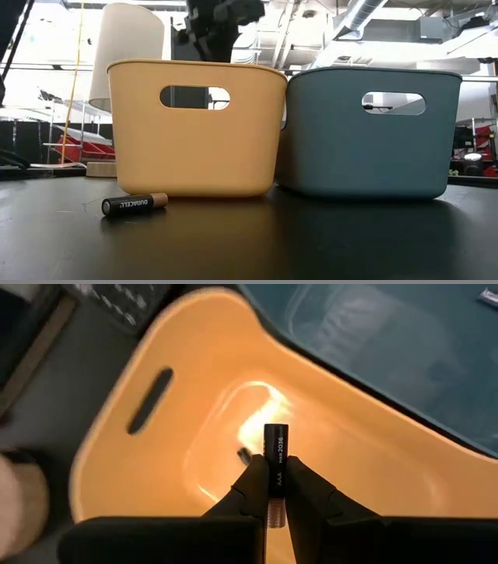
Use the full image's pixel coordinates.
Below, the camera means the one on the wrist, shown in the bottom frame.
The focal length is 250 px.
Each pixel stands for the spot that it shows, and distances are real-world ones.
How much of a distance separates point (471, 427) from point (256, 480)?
268mm

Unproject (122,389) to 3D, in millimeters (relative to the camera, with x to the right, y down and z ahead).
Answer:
(-115, -32, 224)

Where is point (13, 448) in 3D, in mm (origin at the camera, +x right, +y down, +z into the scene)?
(-355, 33, 372)

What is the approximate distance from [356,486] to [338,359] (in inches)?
5.40

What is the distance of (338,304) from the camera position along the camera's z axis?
0.28 m

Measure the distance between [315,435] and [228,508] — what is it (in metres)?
0.22

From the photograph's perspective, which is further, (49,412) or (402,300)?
(49,412)

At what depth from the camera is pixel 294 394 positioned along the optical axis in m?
0.28

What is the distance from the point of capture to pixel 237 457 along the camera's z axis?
0.29 meters

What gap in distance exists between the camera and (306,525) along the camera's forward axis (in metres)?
0.07

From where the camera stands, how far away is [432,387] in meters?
0.25

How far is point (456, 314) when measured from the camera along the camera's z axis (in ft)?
0.83

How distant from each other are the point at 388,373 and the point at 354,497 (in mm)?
136

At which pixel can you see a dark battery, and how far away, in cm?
(275, 459), 9.8 cm

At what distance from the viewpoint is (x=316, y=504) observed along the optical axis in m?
0.07

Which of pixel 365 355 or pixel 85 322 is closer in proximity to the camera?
pixel 365 355

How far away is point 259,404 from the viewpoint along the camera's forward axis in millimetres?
289

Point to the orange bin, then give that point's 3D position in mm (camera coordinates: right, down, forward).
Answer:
(116, 463), at (-131, 36, 244)
